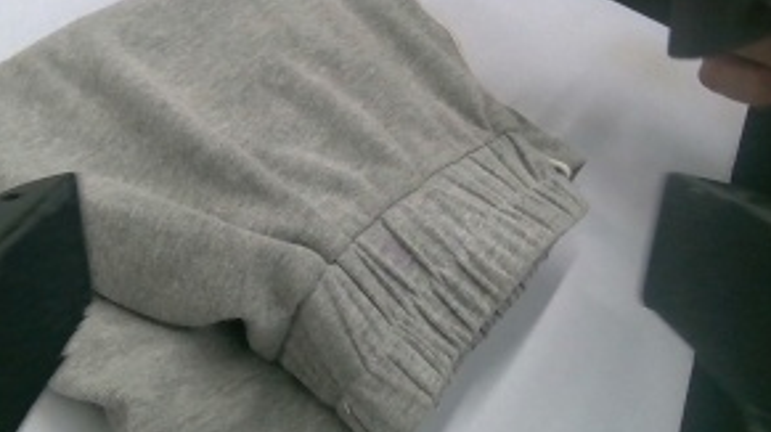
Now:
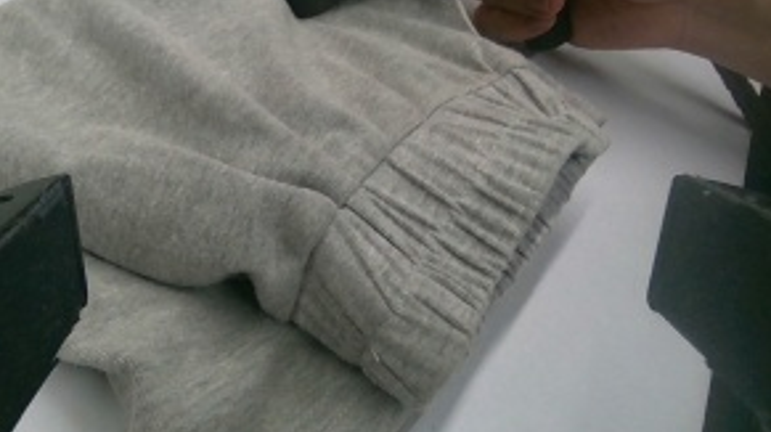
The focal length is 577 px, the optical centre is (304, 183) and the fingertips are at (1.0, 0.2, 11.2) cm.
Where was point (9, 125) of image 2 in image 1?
[19, 174]
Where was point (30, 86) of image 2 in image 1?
[41, 137]
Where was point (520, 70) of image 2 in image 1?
[514, 133]
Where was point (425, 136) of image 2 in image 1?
[420, 201]
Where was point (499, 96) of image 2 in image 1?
[493, 161]
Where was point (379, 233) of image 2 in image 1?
[362, 292]
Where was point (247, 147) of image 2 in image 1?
[246, 205]
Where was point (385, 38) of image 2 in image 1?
[388, 88]
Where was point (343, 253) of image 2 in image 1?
[326, 309]
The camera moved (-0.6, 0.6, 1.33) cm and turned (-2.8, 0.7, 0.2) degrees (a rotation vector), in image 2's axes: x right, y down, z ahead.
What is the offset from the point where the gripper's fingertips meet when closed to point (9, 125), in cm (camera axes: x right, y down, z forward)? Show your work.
In image 1: (19, 174)
Lens distortion: small
Without the rotation = (19, 174) rotated by (2.8, -0.7, -0.2) degrees = (10, 147)
Parallax in y = 147 − 125 = 22 px
Pixels from centre = 147 − 183 = -36 px
Depth = (focal length × move down − pixels from centre × move ahead) ÷ parallax = (577 × 0.6 − (-36) × 1.33) ÷ 22 = (346.2 − (-47.88)) ÷ 22 = 394.08 ÷ 22 = 17.9 cm
Right of the camera = (x − centre x) × depth ÷ focal length = (9 − 304) × 17.9 ÷ 577 = -9.2 cm
Down from the camera = (y − centre y) × depth ÷ focal length = (125 − 183) × 17.9 ÷ 577 = -1.8 cm
Offset = (right, down, depth) − fingertips = (-9.2, -1.8, 17.9) − (1.0, 0.2, 11.2) = (-10.2, -2.0, 6.7) cm
Between the fingers? no
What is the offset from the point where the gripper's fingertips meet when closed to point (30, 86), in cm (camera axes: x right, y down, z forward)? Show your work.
In image 1: (41, 137)
Lens distortion: small, but the parallax is too slight for a reliable depth
Depth by eye ≈ 18.6 cm
Right of the camera = (x − centre x) × depth ÷ focal length = (30 − 304) × 18.6 ÷ 577 = -8.8 cm
Down from the camera = (y − centre y) × depth ÷ focal length = (86 − 183) × 18.6 ÷ 577 = -3.1 cm
Offset = (right, down, depth) − fingertips = (-8.8, -3.1, 18.6) − (1.0, 0.2, 11.2) = (-9.8, -3.3, 7.4) cm
Between the fingers? no
